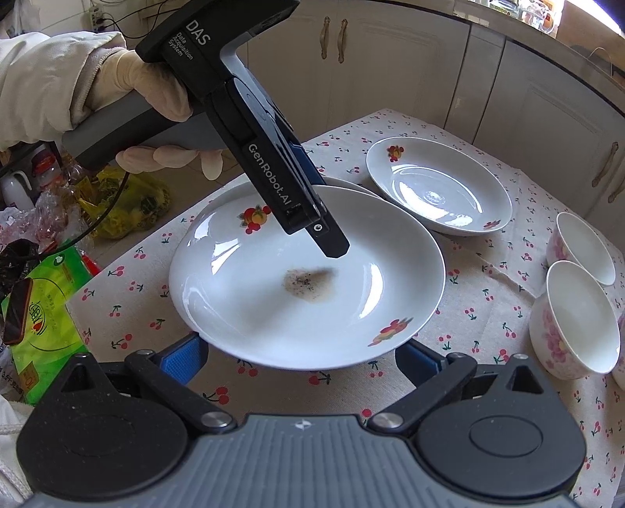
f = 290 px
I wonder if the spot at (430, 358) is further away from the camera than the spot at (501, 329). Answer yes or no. no
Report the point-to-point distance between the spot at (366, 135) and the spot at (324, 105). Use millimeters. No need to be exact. Around 554 millimetres.
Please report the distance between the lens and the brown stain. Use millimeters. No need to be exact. Close to 173 millimetres.
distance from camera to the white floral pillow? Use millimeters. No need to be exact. I don't see the white floral pillow anywhere in the frame.
